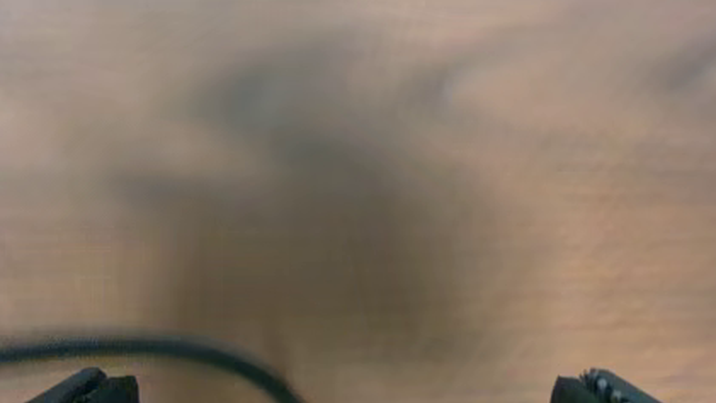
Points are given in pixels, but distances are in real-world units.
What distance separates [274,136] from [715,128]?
190 mm

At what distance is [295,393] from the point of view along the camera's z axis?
188 mm

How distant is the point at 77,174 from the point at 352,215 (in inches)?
4.39

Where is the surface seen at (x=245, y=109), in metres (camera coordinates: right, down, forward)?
(-0.048, -0.039, 0.235)

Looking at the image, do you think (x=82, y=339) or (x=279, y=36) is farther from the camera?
(x=279, y=36)

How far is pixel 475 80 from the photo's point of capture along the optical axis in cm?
24.6

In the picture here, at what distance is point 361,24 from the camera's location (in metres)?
0.256

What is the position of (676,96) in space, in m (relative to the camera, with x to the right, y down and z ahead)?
(0.142, -0.047, 0.248)

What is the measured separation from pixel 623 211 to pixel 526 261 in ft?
0.155

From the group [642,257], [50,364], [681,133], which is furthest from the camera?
[681,133]

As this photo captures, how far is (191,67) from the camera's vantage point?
0.243 metres

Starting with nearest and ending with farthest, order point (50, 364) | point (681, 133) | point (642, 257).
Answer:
point (50, 364) < point (642, 257) < point (681, 133)

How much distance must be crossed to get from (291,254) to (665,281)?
5.63 inches

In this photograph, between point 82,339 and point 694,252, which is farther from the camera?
point 694,252

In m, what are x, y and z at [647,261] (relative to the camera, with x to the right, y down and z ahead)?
(0.112, 0.023, 0.215)

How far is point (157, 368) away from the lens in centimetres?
19.0

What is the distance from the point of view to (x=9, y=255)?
0.204m

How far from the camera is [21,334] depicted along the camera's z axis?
0.192 metres

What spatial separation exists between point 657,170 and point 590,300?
6.7 cm

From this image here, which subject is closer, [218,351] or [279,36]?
[218,351]

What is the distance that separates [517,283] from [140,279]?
141 millimetres

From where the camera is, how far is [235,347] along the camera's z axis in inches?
7.62

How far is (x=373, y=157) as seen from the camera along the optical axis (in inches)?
8.97
